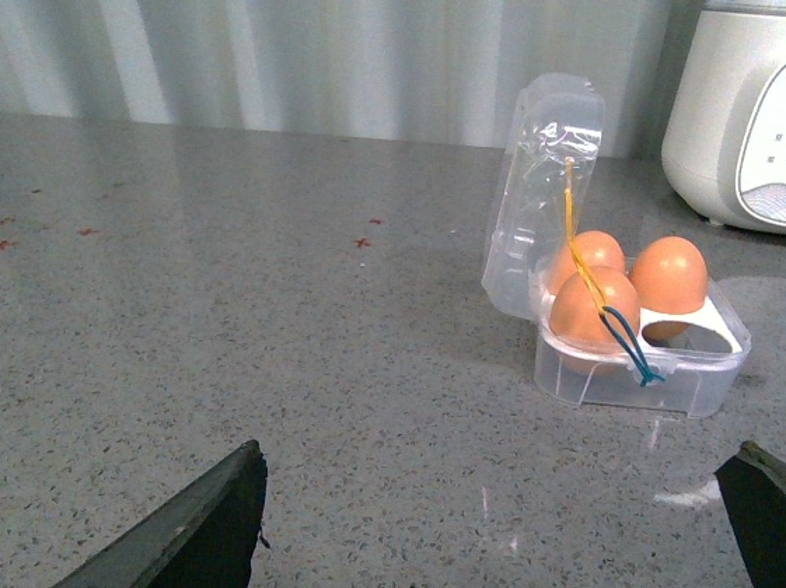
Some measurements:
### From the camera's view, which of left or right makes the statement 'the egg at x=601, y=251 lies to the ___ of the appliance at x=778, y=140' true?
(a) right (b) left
(b)

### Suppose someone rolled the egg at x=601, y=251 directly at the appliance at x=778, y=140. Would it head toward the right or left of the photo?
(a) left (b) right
(b)

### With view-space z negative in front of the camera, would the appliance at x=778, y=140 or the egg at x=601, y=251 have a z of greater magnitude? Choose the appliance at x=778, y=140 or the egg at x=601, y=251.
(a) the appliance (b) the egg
(a)

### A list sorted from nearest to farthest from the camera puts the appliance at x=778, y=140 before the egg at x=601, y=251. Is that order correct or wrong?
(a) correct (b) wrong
(b)

